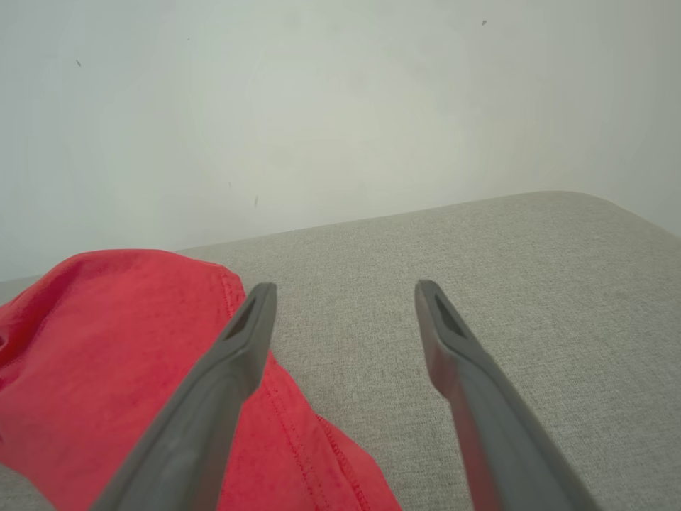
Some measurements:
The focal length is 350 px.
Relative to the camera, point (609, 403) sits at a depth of 167mm.
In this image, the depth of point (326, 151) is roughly 563mm.
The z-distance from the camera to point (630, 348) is 193mm.
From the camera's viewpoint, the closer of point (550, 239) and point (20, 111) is point (550, 239).
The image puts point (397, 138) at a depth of 552mm.
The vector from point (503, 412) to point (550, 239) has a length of 307mm.
